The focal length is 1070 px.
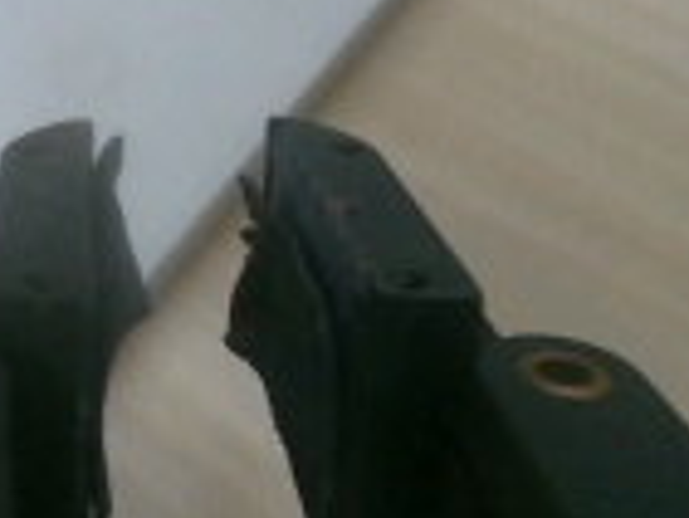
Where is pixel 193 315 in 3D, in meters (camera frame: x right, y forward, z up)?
(-0.021, 0.149, -0.008)

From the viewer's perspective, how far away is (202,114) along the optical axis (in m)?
0.147

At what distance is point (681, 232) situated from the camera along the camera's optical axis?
0.548ft

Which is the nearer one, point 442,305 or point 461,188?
point 442,305

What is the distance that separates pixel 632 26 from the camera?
0.182 m

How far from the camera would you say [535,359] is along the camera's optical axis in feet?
0.244

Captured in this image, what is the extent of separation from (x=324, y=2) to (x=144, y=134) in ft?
0.116

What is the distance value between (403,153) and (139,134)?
0.138 ft

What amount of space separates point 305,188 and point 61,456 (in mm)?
28

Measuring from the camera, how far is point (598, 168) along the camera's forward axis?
16.9 cm

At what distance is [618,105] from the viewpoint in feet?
0.573

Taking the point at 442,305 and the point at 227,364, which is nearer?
the point at 442,305

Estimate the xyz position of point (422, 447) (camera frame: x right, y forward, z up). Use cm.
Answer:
(0.5, 7.7, -1.2)

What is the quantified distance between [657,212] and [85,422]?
117 millimetres

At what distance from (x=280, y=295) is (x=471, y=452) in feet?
0.065

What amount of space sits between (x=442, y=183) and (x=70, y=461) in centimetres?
10.4

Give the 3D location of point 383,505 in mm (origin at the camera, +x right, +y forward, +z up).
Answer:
(2, 78, -17)

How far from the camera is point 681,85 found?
0.584 feet

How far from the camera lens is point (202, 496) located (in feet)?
0.458

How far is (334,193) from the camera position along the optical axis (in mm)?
82
